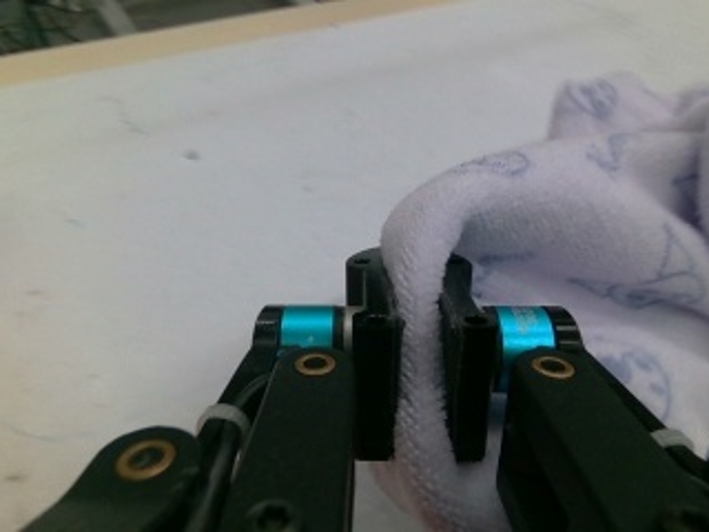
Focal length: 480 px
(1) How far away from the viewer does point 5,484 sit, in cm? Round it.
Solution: 14
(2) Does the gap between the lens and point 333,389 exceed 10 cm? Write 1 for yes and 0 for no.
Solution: 0
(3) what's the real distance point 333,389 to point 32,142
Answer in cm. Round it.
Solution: 23
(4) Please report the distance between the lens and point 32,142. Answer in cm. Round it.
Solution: 23
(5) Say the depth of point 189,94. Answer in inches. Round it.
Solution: 10
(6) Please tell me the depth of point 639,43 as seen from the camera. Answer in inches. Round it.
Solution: 13
